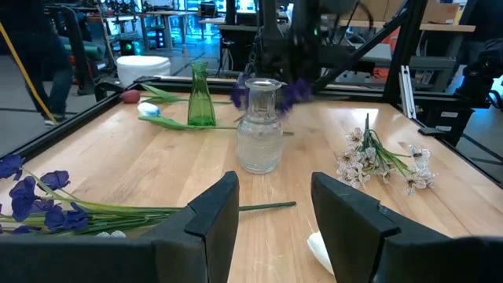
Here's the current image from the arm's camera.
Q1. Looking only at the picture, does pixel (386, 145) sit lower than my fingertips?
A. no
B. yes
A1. A

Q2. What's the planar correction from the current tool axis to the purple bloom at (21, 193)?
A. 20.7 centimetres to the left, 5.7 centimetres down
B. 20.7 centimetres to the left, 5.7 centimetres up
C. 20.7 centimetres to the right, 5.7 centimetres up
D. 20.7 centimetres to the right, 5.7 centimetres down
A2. A

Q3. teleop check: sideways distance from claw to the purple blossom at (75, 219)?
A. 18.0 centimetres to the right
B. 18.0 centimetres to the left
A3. B

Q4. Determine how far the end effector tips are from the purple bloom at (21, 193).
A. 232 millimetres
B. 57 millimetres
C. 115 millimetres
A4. A

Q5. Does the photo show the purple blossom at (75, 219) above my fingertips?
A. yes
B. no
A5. B

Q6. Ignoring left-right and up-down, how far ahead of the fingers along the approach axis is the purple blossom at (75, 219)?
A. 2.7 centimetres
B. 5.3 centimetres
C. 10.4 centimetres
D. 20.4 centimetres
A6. C

